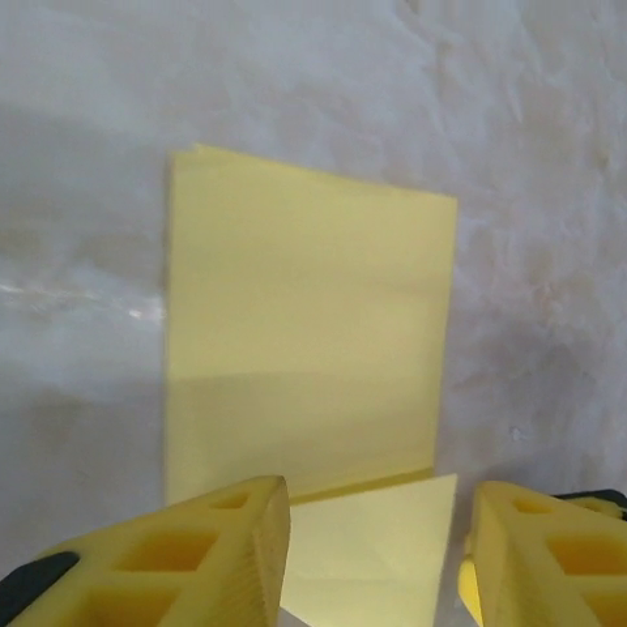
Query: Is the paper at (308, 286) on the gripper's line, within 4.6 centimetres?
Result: yes
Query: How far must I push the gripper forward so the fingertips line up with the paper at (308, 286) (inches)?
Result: Estimated 3.0 inches.
